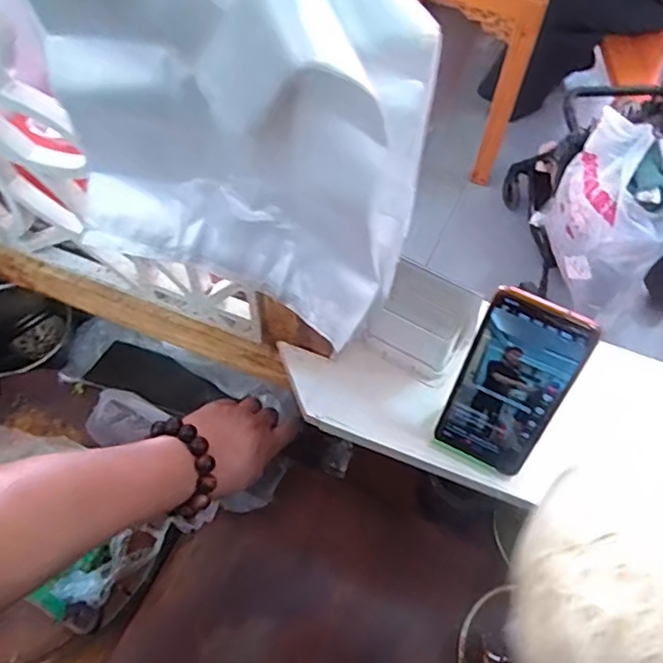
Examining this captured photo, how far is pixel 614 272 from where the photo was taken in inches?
49.30

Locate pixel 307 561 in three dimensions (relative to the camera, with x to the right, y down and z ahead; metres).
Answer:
(-0.025, 0.249, 0.648)

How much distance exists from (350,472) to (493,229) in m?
1.451

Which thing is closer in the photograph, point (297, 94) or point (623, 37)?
point (297, 94)

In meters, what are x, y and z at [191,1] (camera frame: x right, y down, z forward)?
(-0.062, -0.147, 0.267)

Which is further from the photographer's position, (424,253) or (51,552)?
(424,253)

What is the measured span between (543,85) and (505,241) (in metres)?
0.639

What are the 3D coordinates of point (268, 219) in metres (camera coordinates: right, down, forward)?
(-0.037, -0.068, 0.362)

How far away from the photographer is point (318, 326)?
1.216ft

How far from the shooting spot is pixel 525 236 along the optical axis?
200.0 centimetres

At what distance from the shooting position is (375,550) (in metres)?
0.657

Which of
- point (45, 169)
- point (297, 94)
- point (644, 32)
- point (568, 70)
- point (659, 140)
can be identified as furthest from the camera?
point (568, 70)

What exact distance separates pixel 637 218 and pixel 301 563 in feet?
3.057

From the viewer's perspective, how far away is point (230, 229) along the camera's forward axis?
15.07 inches

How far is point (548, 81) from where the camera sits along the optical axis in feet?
6.884

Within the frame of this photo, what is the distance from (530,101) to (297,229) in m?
2.119

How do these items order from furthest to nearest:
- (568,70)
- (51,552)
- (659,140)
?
(568,70), (659,140), (51,552)

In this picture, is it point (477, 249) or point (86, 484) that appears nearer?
point (86, 484)

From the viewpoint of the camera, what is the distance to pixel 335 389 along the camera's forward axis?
1.764 feet

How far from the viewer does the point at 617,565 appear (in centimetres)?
26.6

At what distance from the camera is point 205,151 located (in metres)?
0.353

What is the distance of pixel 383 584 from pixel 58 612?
0.311 m

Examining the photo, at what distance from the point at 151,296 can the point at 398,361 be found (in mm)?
268
